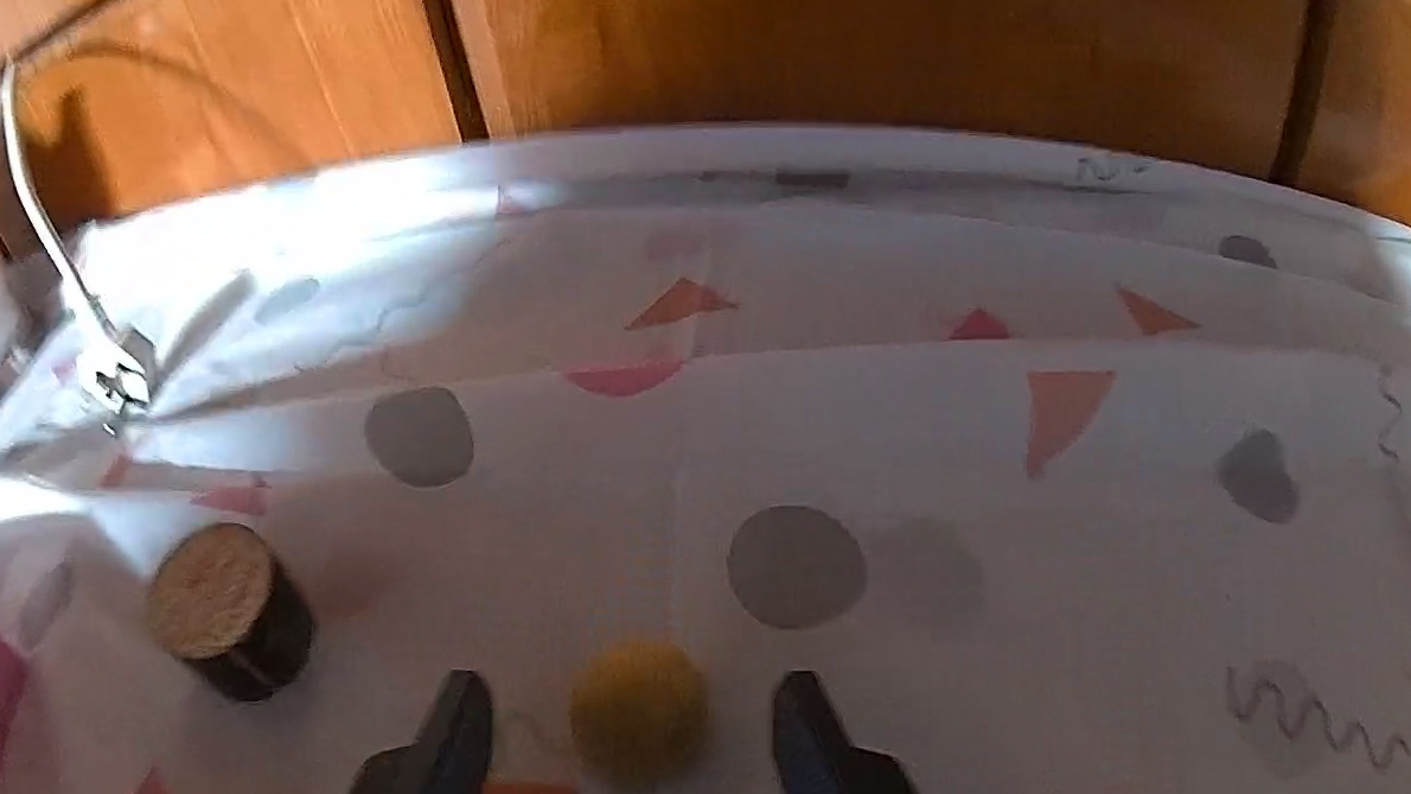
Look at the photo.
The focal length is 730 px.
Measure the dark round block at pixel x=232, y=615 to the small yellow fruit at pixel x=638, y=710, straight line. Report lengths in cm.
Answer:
approx. 8.9cm
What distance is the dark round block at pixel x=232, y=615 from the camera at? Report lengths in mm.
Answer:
approx. 139mm
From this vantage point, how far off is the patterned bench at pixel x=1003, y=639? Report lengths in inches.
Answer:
approx. 5.4in
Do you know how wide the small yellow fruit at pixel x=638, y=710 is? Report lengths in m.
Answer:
approx. 0.026m
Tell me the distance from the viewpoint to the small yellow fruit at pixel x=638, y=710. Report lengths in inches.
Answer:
approx. 4.9in
